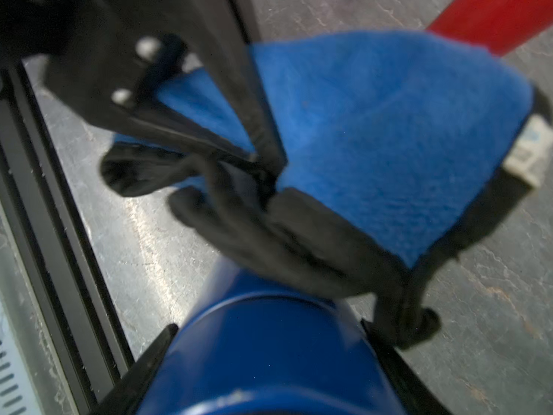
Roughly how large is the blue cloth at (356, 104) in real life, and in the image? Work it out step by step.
Real span ~ 8.1 cm
Opposite edges: (254, 45), (487, 181)
Span in the image = sqrt((487 - 254)**2 + (181 - 45)**2) = 270 px
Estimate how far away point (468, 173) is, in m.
0.062
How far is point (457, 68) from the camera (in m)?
0.068
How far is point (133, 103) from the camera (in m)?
0.089
